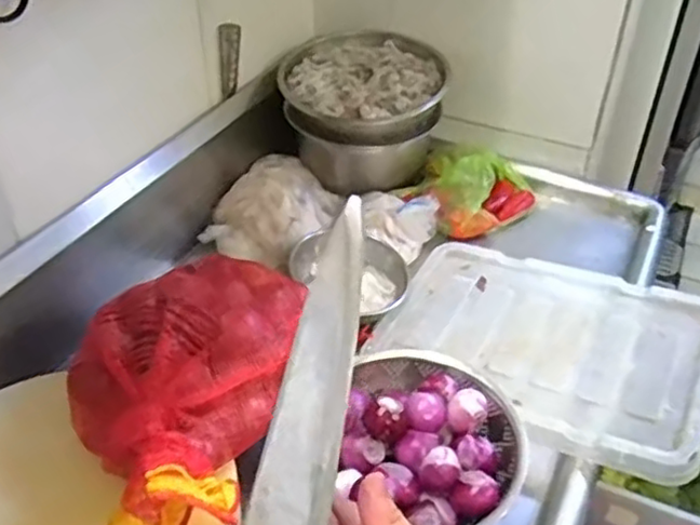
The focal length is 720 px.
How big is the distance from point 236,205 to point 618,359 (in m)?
0.59

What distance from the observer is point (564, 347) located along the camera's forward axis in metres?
0.93

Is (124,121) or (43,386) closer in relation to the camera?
(43,386)

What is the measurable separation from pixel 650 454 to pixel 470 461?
0.19 m

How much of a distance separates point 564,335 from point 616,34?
0.51m

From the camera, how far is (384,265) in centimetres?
106.0

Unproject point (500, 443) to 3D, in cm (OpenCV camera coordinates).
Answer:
(16.6, 19.9, 78.9)

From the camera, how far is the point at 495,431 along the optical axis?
80.0cm

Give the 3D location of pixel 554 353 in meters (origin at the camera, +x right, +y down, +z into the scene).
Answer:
(0.263, 0.117, 0.921)

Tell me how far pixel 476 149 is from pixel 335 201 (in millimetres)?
273

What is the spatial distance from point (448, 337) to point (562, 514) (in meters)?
0.28

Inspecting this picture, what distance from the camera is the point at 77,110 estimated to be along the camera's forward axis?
921 mm

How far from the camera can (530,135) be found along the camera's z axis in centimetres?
125.2

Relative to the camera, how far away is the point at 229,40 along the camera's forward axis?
1.08 metres

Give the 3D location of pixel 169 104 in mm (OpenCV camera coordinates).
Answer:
(-264, -231, 1043)

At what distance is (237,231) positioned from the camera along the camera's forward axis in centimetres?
108.4

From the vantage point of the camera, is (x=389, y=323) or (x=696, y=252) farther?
(x=696, y=252)

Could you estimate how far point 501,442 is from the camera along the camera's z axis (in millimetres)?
789

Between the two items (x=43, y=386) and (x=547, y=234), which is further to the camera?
(x=547, y=234)

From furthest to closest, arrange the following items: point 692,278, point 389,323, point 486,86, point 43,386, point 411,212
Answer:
1. point 692,278
2. point 486,86
3. point 411,212
4. point 389,323
5. point 43,386

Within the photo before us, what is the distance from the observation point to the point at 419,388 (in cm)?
83.9

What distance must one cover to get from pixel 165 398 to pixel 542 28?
84.4 centimetres

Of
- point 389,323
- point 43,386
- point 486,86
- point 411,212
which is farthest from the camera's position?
point 486,86
